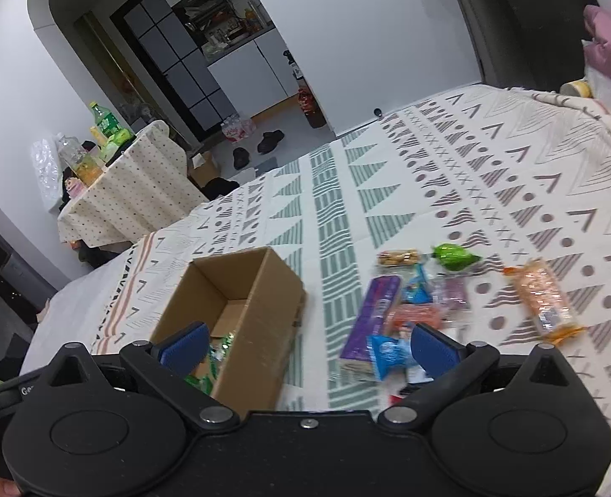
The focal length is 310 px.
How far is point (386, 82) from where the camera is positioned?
1423 mm

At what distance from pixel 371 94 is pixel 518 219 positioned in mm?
1388

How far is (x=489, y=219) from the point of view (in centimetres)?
35.5

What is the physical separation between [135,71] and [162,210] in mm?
2794

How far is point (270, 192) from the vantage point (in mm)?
698

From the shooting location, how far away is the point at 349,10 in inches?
45.70

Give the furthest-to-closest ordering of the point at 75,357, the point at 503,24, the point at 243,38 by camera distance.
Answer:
the point at 243,38, the point at 503,24, the point at 75,357

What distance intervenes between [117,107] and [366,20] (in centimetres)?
256.2

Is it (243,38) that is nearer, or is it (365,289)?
(365,289)

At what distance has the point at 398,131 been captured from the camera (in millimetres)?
601

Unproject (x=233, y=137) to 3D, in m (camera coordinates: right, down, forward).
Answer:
(-0.632, -0.974, 2.587)

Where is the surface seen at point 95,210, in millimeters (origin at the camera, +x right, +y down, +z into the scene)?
(-713, -128, 885)

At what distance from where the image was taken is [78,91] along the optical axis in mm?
1320

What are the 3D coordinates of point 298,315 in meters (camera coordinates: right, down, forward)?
(-0.009, 0.085, 0.390)

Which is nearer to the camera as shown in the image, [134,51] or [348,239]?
[348,239]

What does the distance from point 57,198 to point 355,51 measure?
6.071 ft

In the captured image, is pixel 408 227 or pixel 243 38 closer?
pixel 408 227

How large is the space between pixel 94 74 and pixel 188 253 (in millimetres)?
3094

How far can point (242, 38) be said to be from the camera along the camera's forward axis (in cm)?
230.7

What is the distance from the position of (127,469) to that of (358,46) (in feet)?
5.411

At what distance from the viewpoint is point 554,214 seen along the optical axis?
29.4 cm

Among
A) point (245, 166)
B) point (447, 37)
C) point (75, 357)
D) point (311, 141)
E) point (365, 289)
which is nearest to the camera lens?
point (75, 357)

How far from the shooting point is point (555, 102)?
364mm
